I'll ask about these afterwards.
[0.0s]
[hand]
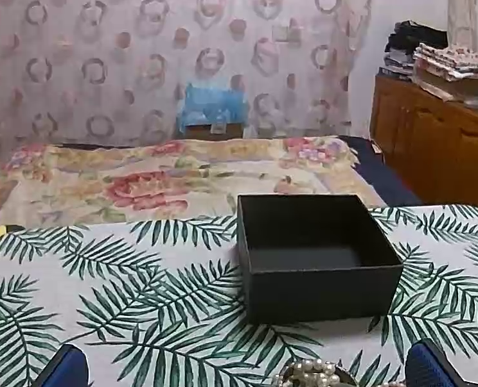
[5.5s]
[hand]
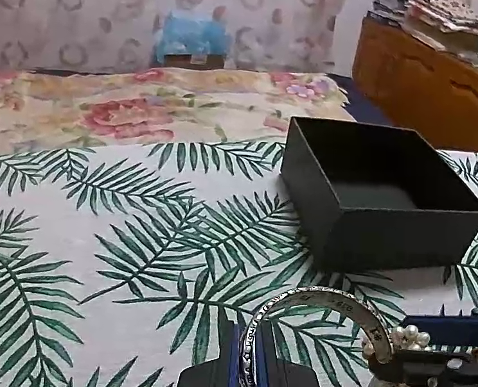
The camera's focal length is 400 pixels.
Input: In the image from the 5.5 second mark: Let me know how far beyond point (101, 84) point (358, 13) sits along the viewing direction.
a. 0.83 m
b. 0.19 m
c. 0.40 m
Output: a
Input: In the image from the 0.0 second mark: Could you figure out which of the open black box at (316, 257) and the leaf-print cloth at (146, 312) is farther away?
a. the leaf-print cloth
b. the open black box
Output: b
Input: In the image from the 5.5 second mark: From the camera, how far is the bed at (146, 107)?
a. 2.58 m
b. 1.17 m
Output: b
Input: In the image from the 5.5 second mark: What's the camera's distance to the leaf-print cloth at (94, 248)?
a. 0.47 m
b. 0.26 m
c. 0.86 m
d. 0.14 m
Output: b
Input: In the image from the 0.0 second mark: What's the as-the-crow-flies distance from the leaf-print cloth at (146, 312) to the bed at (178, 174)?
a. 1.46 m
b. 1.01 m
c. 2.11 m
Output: b
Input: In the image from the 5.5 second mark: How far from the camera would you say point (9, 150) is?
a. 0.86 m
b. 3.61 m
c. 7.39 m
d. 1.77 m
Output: a
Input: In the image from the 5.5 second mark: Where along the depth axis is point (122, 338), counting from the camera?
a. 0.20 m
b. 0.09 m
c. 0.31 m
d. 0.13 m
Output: a
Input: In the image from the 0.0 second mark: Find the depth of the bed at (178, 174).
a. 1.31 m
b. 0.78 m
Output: a
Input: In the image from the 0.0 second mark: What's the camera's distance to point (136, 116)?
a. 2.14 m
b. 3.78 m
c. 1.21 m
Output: a
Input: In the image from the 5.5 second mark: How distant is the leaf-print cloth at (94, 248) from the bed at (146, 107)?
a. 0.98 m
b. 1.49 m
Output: a
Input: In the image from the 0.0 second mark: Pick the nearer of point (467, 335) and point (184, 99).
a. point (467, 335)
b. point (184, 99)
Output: a
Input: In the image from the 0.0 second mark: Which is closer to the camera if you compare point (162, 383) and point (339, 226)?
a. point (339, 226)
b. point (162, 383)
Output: b
